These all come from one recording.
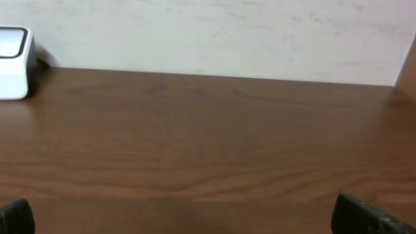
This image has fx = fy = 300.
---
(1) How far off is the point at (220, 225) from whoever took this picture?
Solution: 29.7 cm.
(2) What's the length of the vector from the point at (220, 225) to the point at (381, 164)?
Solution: 26.6 cm.
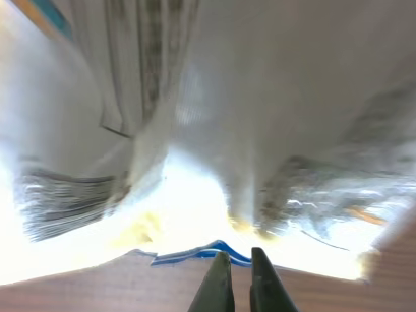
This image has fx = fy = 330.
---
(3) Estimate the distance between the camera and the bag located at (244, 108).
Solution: 10.2 cm.
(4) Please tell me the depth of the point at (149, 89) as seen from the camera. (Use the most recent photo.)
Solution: 9.9 cm.
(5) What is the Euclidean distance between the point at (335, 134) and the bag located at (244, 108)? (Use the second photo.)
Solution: 3.1 cm.
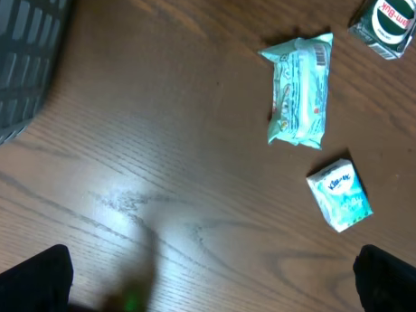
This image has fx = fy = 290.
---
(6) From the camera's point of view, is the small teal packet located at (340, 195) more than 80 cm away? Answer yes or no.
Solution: No.
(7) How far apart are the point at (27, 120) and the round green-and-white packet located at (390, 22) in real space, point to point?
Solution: 38.2 cm.
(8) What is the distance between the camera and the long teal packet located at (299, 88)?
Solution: 30.7 cm.
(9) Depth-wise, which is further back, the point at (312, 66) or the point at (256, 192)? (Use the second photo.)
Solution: The point at (256, 192).
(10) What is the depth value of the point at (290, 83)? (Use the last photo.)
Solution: 30.9 cm.
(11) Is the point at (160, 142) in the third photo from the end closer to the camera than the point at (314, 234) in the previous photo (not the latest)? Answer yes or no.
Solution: No.
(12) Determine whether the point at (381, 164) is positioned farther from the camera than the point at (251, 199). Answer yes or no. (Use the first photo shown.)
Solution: Yes.
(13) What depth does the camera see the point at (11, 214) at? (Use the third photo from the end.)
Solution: 7.8 cm.
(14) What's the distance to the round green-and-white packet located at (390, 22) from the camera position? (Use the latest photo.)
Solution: 30.6 cm.
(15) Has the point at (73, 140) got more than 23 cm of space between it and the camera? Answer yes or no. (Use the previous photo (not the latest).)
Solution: No.
